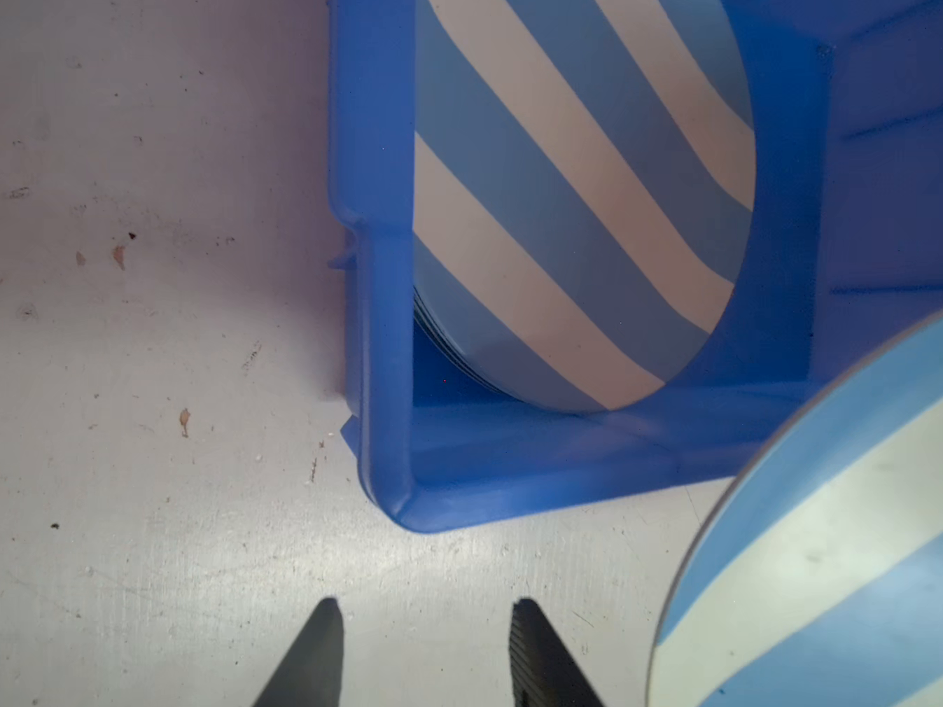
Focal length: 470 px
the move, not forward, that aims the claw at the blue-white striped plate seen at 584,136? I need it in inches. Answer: Right by 2.7 inches and up by 3.1 inches
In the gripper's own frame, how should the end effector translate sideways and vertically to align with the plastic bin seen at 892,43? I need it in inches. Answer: Right by 11.4 inches and up by 4.8 inches
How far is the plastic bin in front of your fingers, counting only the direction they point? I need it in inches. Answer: 10.8 inches
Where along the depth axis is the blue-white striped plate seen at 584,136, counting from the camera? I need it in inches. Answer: 7.8 inches
